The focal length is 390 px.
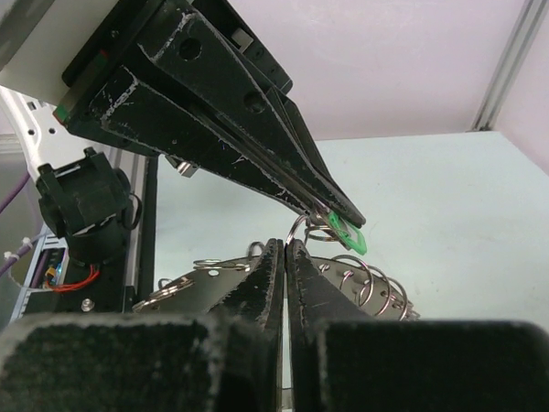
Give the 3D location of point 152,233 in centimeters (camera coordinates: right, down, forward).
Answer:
(-17.3, 3.8, 56.4)

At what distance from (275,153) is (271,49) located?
0.60 metres

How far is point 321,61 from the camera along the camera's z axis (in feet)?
2.40

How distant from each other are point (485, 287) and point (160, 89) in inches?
20.30

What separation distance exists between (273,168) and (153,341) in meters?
0.14

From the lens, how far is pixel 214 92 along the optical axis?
0.14 meters

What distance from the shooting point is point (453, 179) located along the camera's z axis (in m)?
0.69

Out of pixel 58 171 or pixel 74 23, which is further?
pixel 58 171

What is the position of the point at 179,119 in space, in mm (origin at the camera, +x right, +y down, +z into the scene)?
(-34, -31, 143)

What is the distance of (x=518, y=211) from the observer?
63.1 cm

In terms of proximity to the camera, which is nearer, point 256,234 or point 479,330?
point 479,330

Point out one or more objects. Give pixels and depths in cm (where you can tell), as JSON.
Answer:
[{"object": "keyring", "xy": [203, 290]}, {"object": "aluminium frame post", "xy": [519, 49], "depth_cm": 74.8}]

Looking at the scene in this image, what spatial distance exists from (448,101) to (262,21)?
443 mm

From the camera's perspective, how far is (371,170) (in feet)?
2.29

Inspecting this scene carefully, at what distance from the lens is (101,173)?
425 millimetres

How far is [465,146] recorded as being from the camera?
2.526 feet

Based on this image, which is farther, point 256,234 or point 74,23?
point 256,234

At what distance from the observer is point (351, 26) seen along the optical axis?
0.69m
